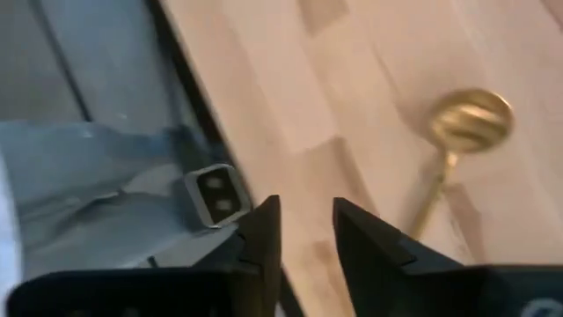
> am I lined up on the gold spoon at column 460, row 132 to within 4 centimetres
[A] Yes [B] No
[B]
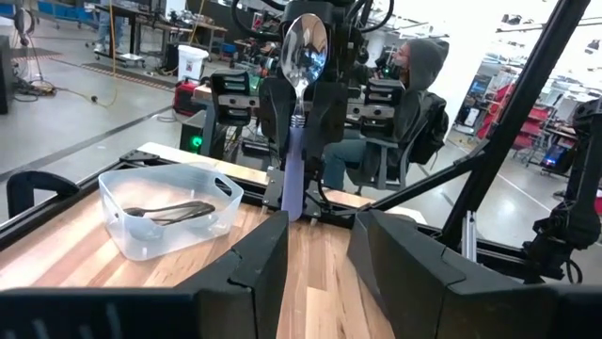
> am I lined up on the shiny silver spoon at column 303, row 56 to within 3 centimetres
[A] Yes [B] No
[B]
